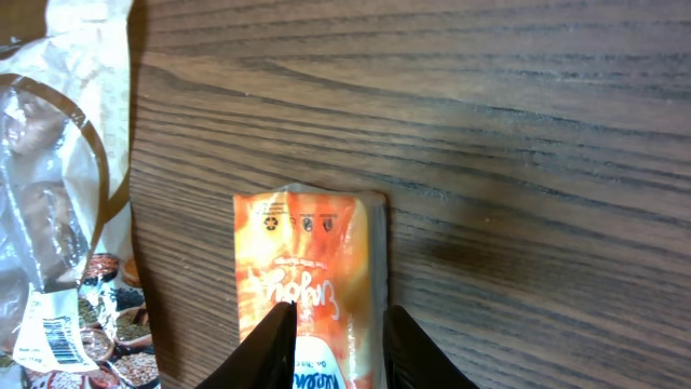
The estimated depth of pixel (x=218, y=19) from the camera is 15 centimeters.
The distance between the lens and pixel (x=598, y=174) is 11 centimeters.
The distance separating pixel (x=94, y=61) and pixel (x=141, y=95) is roughly 2 centimeters.
